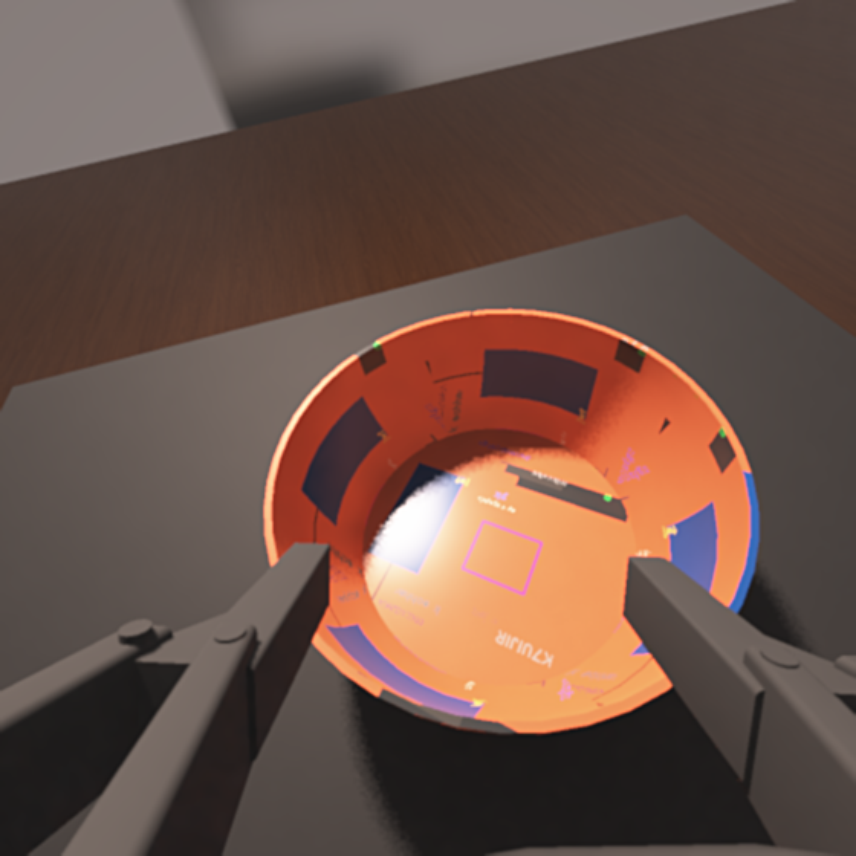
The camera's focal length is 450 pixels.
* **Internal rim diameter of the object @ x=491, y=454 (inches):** 7 inches
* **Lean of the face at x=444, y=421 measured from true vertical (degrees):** 26°
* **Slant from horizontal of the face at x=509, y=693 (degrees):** 63°
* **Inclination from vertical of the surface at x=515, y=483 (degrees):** 90°
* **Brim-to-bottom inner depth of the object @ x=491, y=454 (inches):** 3 inches
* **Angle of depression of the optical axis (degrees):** 51°
